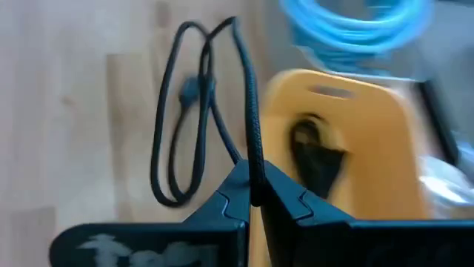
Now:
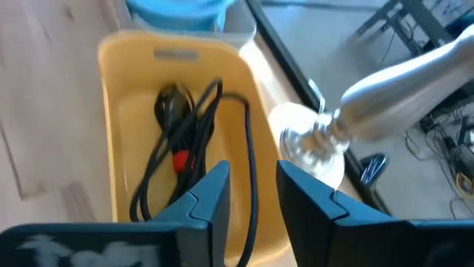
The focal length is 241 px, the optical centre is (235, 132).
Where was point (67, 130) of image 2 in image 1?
[208, 143]
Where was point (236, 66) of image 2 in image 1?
[391, 111]
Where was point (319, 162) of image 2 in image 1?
hidden
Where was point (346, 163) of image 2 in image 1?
out of view
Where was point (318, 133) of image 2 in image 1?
out of view
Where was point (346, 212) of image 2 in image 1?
on the gripper
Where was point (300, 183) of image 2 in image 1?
on the gripper
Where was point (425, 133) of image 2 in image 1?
out of view
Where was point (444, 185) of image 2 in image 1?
out of view
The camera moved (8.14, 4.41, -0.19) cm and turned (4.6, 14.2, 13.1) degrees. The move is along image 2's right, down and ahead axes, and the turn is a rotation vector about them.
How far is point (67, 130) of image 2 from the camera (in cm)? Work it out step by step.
Same point in image 1: (208, 143)
Lens distortion: small
Without the rotation = (208, 143) rotated by (-4.6, -14.2, -13.1) degrees = (150, 177)
Parallax in x = 150 - 67 = 83 px
Pixels from centre = 150 - 235 = -85 px
Depth = (focal length * move right - pixels from centre * move ahead) / parallax = (241 * 8.14 - (-85) * (-0.19)) / 83 = (1961.74 - 16.15) / 83 = 1945.59 / 83 = 23.4 cm
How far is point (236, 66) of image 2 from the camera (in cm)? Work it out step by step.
Same point in image 1: (391, 111)
Lens distortion: small
Without the rotation = (391, 111) rotated by (-4.6, -14.2, -13.1) degrees = (311, 107)
Parallax in x = 311 - 236 = 75 px
Pixels from centre = 311 - 235 = 76 px
Depth = (focal length * move right - pixels from centre * move ahead) / parallax = (241 * 8.14 - 76 * (-0.19)) / 75 = (1961.74 - (-14.44)) / 75 = 1976.18 / 75 = 26.3 cm
